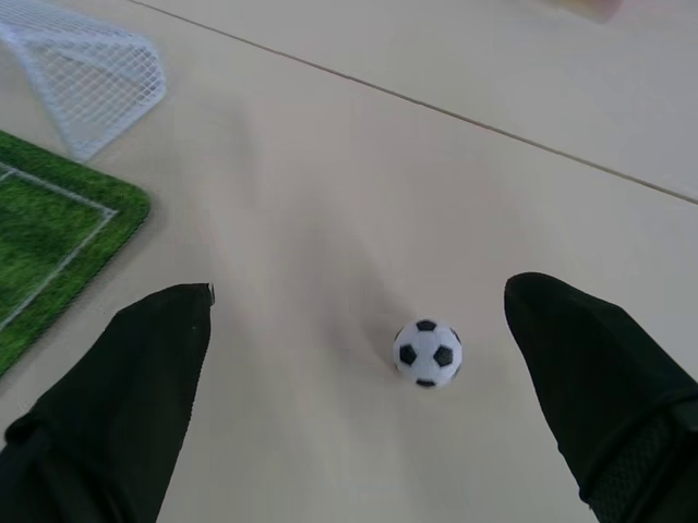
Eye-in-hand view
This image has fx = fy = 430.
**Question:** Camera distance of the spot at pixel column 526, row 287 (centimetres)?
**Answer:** That's 9.4 cm.

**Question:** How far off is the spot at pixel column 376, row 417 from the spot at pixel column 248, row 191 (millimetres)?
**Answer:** 110 mm or so.

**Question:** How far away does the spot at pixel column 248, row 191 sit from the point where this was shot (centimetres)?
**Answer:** I'd say 19.0 cm.

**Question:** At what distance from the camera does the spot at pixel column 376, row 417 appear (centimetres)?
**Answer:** Looks like 13.7 cm.

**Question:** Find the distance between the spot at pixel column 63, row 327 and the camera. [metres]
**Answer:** Estimated at 0.147 m.

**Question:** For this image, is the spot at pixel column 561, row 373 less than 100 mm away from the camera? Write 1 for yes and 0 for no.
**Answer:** 1

